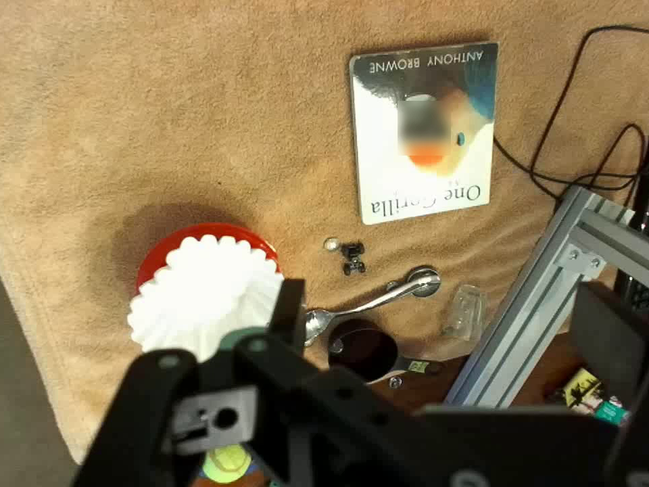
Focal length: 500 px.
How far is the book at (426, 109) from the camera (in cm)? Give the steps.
Real size ~ 18.2 cm
Edges: (422, 49), (435, 212)
Size in pixels = sqrt((435 - 422)**2 + (212 - 49)**2) = 164 px
Depth = focal length * real size / size in pixels = 500 * 18.2 / 164 = 55.5 cm
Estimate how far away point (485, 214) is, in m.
0.617
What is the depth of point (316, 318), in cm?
61.1
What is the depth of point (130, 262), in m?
0.524
